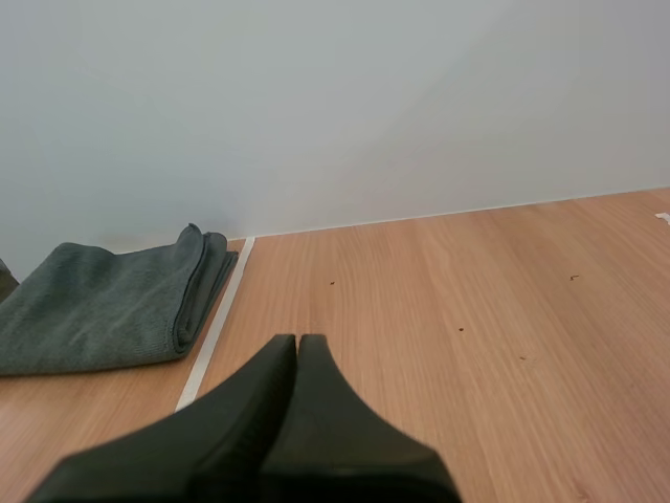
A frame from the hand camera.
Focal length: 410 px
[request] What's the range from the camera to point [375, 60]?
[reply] 39.7cm
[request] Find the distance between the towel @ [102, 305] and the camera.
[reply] 37.2cm
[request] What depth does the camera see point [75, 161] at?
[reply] 45.5cm
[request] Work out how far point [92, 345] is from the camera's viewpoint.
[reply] 32.3cm
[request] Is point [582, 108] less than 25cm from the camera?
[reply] no
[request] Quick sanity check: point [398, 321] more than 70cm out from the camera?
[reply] no
